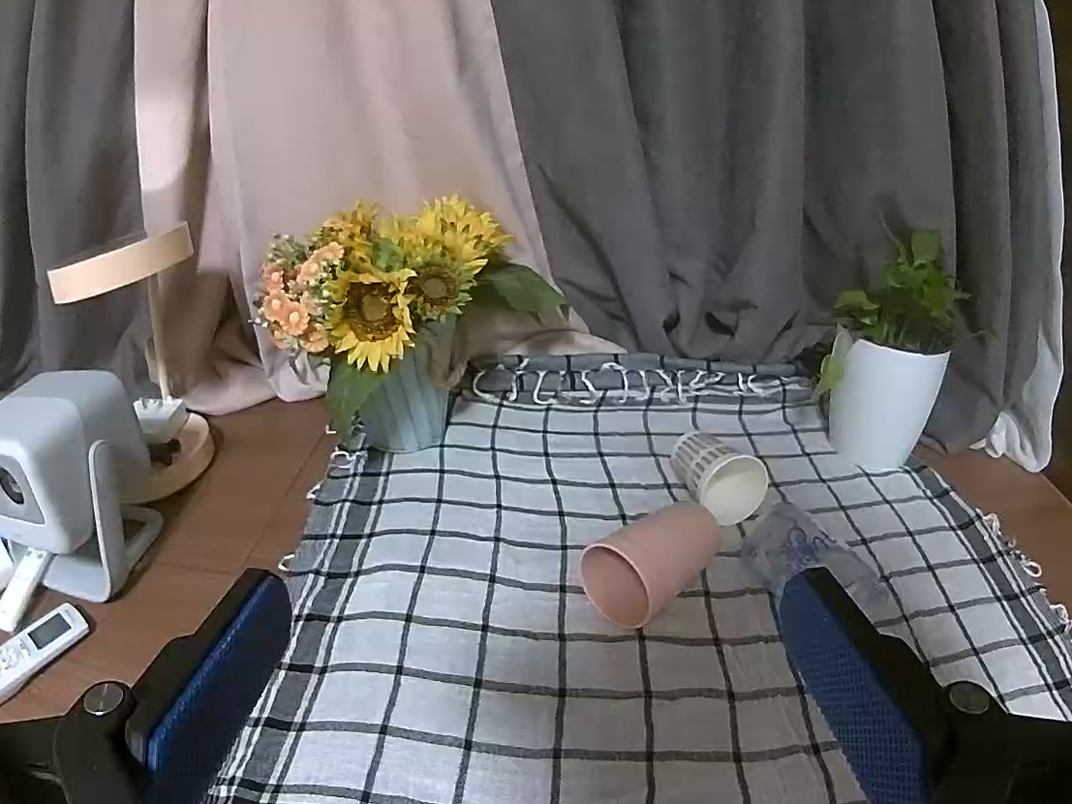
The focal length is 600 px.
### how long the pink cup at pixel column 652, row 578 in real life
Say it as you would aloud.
twelve centimetres

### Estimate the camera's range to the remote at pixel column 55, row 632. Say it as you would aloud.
thirty-seven centimetres

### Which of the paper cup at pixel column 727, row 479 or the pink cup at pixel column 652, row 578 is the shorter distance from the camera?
the pink cup

